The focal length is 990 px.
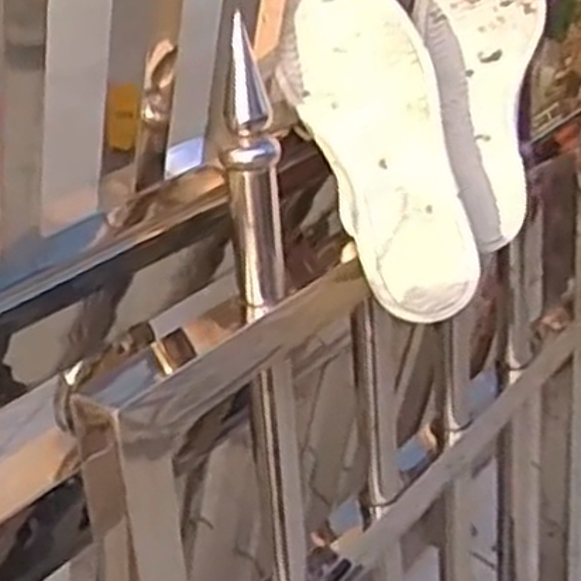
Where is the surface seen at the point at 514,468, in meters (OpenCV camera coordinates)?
(0.261, 0.208, 1.221)

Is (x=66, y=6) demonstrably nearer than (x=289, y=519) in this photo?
Yes

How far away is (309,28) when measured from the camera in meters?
0.687

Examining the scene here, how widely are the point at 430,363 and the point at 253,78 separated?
0.420 m

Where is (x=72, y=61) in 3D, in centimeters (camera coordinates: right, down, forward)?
(-13.1, -13.8, 58.0)

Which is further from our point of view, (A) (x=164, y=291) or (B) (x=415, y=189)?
(A) (x=164, y=291)

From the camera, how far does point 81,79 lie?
1.918ft

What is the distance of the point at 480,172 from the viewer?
0.790 meters

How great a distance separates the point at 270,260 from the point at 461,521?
53.0cm

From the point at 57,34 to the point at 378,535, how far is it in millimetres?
527

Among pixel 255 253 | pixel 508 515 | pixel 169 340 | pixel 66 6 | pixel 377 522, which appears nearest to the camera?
pixel 66 6

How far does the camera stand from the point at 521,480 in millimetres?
1236

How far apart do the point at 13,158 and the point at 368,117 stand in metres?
0.266

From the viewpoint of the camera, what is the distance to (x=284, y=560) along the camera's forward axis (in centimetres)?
76.3

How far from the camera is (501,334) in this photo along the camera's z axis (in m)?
1.087

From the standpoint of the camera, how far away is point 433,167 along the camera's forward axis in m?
0.679

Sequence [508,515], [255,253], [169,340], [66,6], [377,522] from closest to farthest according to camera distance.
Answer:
[66,6] < [255,253] < [169,340] < [377,522] < [508,515]

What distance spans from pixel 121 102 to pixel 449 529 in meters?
0.660

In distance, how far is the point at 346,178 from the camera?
695 millimetres

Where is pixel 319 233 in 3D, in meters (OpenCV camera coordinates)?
(0.025, -0.051, 0.876)

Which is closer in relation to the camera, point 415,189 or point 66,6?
point 66,6

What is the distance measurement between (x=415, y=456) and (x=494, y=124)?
1.518ft

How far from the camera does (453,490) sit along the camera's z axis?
104.2cm
